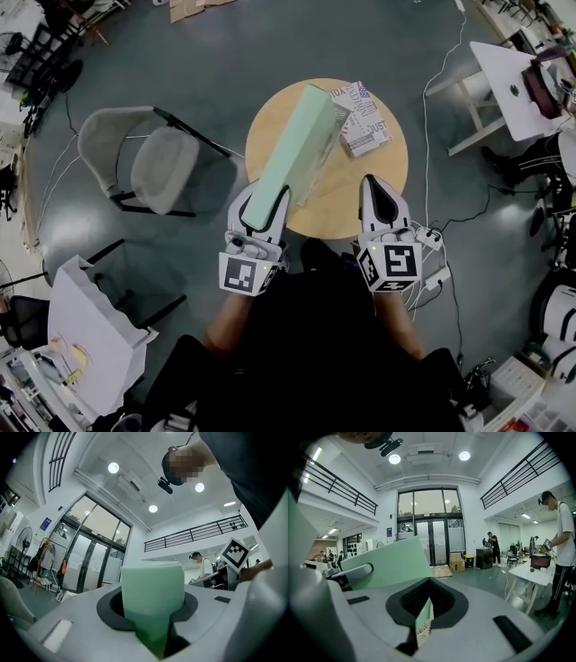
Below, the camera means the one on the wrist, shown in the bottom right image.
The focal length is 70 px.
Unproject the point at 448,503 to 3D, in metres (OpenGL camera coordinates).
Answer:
(0.875, 2.196, -3.181)

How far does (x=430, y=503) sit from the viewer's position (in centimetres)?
319.1

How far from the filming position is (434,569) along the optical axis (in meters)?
2.841

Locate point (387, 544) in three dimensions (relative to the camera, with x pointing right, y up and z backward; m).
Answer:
(-2.101, 0.050, -2.895)

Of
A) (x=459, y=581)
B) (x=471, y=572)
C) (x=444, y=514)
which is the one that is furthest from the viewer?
(x=444, y=514)

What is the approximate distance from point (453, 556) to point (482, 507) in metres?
3.099

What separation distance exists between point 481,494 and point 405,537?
183.62 inches

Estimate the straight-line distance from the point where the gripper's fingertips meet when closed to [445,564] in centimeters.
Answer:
328.4

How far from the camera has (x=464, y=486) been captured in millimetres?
2820

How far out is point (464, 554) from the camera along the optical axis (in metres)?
3.192

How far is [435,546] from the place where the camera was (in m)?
3.188

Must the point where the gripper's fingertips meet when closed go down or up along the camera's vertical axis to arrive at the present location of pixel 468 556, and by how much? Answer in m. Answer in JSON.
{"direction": "down", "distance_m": 0.425}

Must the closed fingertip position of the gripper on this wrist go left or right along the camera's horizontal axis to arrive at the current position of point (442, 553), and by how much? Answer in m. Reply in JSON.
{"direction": "right", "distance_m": 0.546}

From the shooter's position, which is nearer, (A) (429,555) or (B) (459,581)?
(B) (459,581)

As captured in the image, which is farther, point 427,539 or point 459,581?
point 427,539

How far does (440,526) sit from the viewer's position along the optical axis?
10.375ft

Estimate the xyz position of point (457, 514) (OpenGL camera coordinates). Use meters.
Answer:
(1.282, 1.555, -3.103)

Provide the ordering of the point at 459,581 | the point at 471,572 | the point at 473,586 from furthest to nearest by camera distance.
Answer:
the point at 471,572 > the point at 459,581 > the point at 473,586

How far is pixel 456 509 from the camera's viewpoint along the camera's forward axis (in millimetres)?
3177

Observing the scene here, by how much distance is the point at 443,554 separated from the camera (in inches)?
125.61

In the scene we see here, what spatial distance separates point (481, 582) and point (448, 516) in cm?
297.6

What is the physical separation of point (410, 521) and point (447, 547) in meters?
2.170

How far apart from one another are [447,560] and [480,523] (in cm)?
245.6

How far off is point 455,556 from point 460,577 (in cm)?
90.4

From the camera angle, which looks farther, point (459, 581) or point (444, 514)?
point (444, 514)

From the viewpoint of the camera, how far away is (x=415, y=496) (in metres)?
3.194

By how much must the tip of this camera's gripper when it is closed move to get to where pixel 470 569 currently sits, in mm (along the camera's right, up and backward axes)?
(1588, -914, -2372)
